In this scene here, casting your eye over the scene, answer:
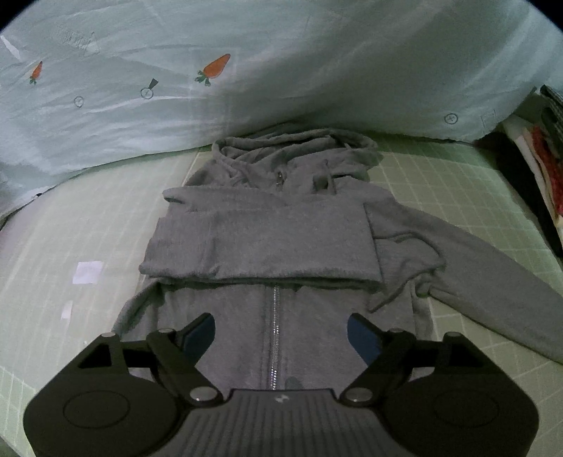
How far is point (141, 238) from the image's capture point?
13.53 inches

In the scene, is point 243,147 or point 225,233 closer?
point 225,233

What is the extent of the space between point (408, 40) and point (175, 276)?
45.2cm

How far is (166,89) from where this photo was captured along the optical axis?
36.5 centimetres

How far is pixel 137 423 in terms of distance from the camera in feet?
0.143

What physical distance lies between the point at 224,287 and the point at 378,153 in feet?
1.180

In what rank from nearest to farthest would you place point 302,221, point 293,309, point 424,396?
point 424,396 → point 293,309 → point 302,221

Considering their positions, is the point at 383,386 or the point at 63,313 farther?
the point at 63,313

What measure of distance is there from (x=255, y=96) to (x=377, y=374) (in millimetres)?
429

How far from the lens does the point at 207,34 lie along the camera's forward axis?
11.32 inches

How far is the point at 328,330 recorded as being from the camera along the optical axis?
24.2 centimetres

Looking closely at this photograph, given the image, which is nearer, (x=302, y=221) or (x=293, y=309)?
(x=293, y=309)

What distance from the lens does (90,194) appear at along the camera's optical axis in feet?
1.400

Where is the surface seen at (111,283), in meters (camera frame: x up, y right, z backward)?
(-0.043, -0.226, -0.298)

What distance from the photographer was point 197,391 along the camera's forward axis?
61 mm

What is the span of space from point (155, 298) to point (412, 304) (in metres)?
0.280

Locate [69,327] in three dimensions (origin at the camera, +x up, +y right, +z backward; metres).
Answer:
(-0.100, -0.280, -0.255)

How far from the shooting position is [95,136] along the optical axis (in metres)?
0.420

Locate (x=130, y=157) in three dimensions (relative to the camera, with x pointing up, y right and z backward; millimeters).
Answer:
(199, -321, -473)

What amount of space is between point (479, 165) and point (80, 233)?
2.586 ft

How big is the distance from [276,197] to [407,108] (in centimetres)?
29.7

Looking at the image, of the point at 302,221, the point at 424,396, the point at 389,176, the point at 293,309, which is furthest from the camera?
the point at 389,176

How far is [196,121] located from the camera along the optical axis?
0.418 m
